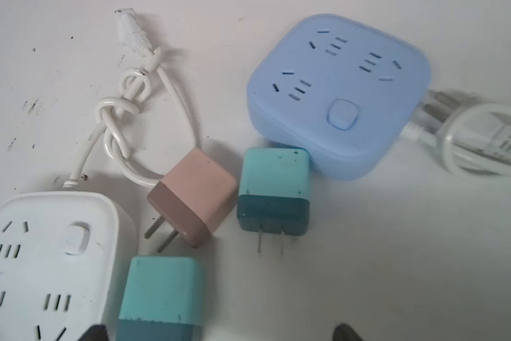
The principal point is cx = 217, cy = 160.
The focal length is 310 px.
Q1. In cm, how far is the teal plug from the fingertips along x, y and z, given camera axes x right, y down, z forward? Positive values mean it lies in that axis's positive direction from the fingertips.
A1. (-3.1, 2.2, 7.1)

